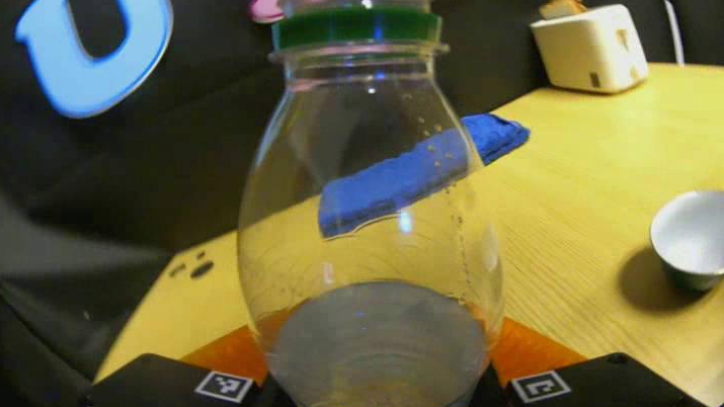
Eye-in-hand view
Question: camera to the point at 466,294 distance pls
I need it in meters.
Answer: 0.077 meters

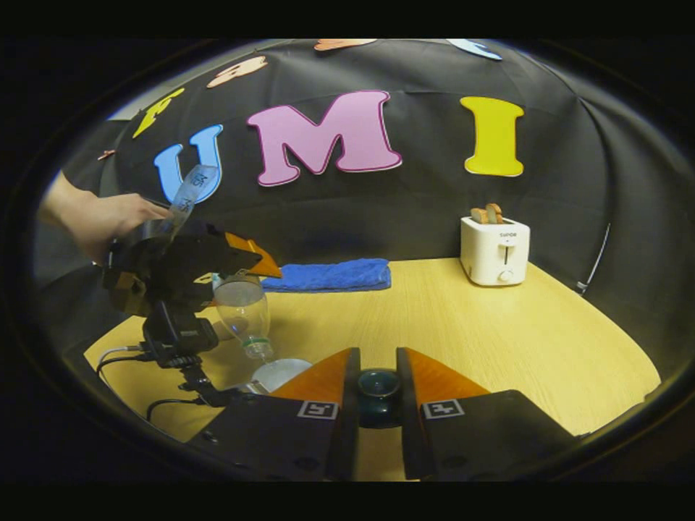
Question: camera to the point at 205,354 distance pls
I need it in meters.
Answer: 0.309 meters

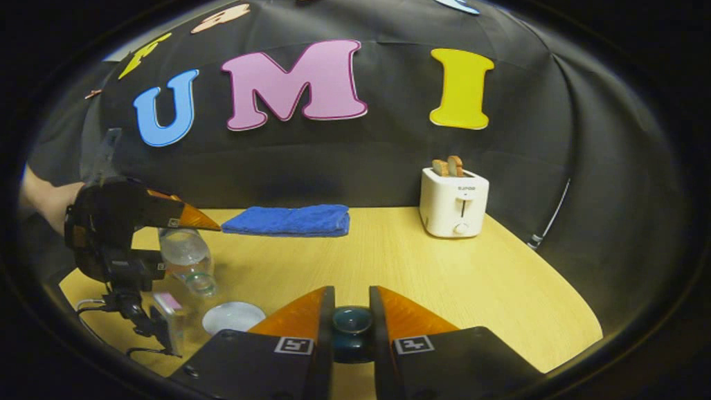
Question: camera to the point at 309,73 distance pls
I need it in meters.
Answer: 0.390 meters

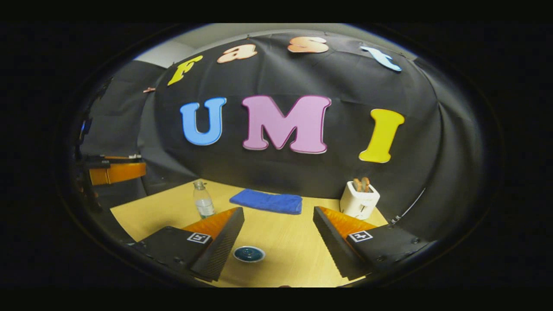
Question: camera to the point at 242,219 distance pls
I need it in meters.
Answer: 0.139 meters

